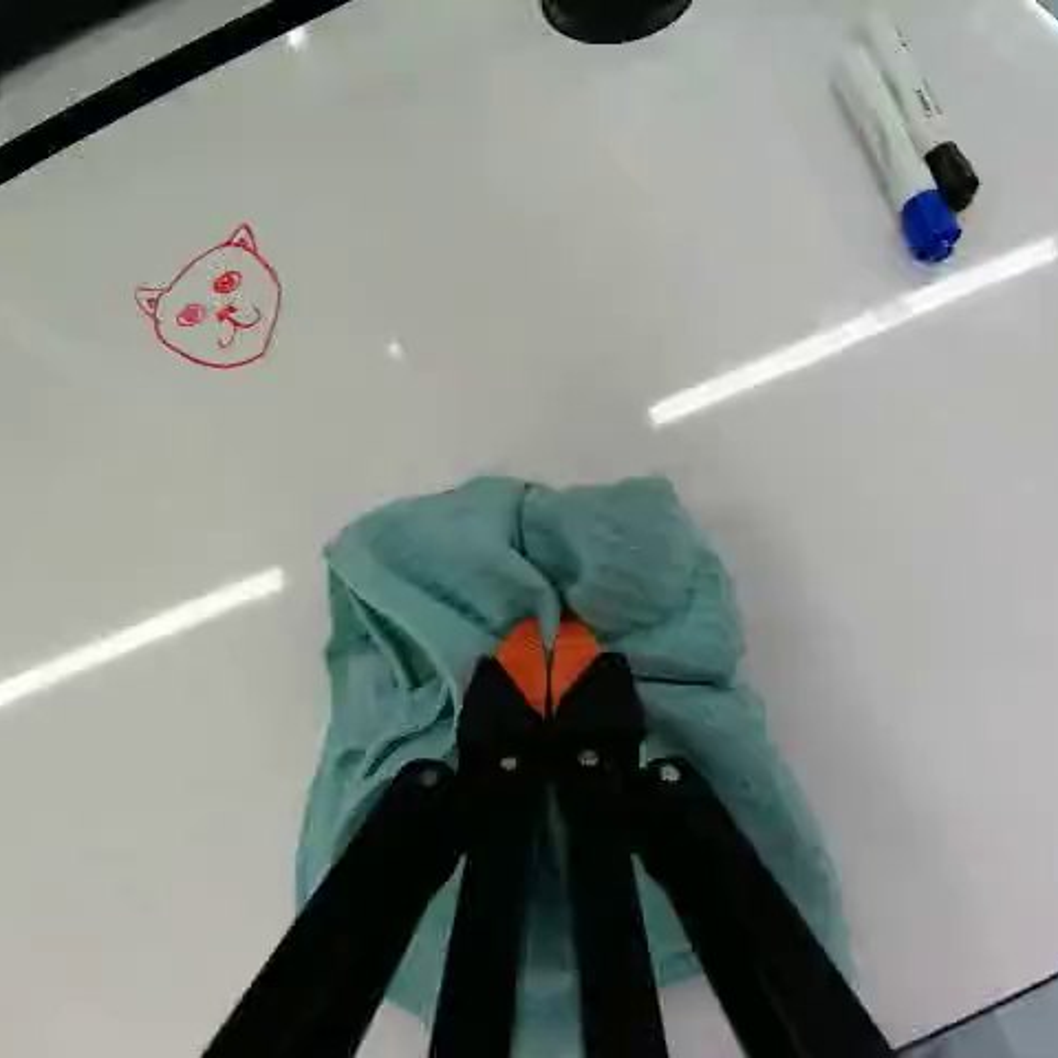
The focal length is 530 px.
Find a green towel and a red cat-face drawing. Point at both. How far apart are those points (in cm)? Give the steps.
Green towel: at (433, 574), depth ~ 19.5 cm
Red cat-face drawing: at (219, 309), depth ~ 28.6 cm
Difference in the image plane ~ 19.7 cm
Depth difference = 28.6 - 19.5 = 9.1 cm
Straight-line distance = sqrt(difference in the image plane**2 + depth difference**2) = sqrt(19.7**2 + 9.1**2) = 21.7 cm
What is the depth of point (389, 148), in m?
0.297
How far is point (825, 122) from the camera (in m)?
0.263
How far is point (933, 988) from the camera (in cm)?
17.7
